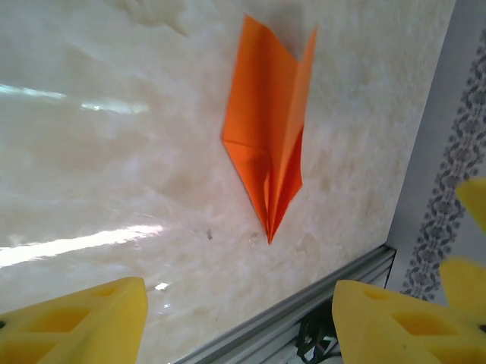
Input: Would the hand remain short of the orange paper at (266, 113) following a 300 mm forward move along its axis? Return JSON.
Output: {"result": false}
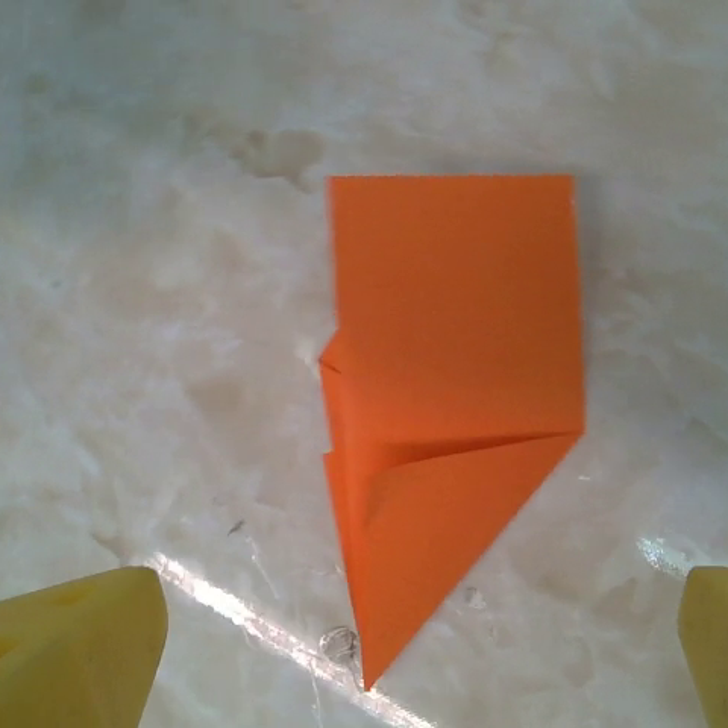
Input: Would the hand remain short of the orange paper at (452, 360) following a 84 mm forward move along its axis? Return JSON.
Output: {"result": true}
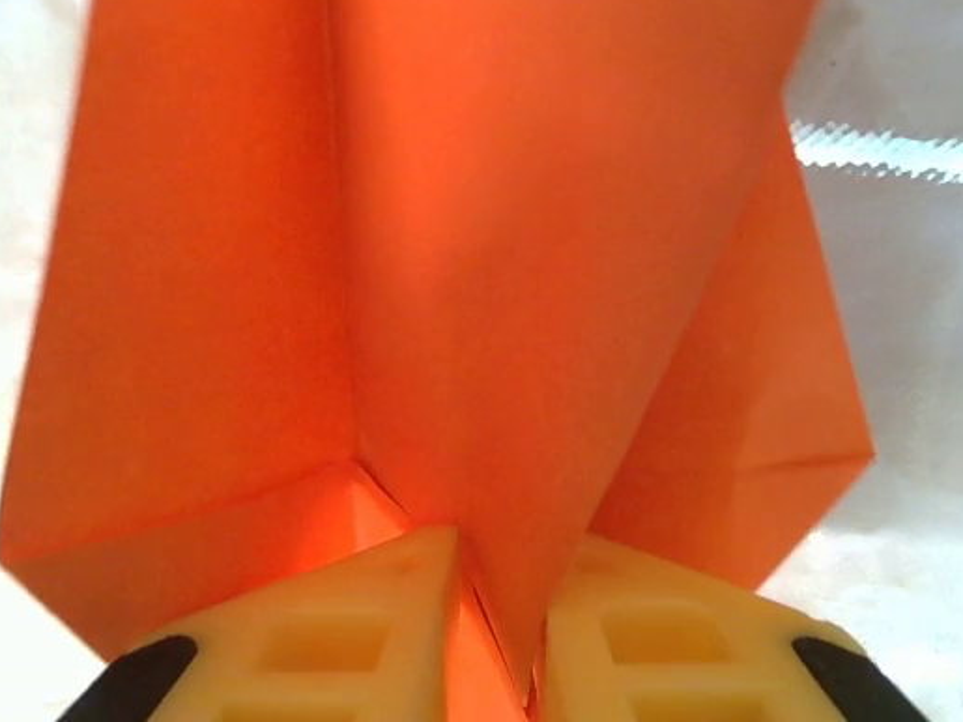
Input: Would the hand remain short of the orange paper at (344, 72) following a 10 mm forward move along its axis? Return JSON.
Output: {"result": true}
